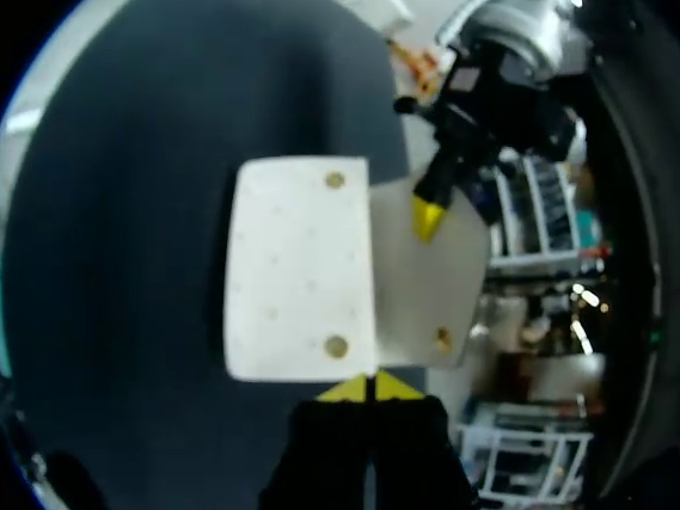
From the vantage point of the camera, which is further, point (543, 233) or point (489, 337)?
point (489, 337)

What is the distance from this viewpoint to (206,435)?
18.5 centimetres

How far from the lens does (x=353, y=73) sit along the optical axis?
45.4cm

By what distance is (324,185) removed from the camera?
22.3 cm

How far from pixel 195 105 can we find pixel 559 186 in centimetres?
288.4

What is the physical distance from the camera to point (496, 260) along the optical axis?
2.171 meters

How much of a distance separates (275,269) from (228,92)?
0.809ft

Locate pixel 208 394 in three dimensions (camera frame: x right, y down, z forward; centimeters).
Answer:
(-13.6, 13.4, 20.2)

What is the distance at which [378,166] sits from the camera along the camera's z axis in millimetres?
464

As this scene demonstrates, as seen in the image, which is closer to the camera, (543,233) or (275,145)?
(275,145)

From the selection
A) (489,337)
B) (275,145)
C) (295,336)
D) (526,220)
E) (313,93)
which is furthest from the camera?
(489,337)

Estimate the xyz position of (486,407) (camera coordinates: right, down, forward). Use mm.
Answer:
(1982, 2090, 2597)

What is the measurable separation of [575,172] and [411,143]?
1916 mm

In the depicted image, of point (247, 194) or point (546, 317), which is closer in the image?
point (247, 194)

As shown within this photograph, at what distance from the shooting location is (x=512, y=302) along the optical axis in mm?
3149

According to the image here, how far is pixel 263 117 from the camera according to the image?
0.293m

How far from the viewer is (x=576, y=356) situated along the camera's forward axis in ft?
7.742

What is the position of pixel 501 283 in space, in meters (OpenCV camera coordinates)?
(1.949, 0.320, 2.631)

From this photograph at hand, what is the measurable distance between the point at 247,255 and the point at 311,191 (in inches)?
3.03

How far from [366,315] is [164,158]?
0.250 m

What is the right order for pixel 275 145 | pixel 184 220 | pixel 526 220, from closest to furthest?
pixel 184 220
pixel 275 145
pixel 526 220

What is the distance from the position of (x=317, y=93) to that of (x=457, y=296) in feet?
1.259

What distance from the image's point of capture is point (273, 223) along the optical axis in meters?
0.211
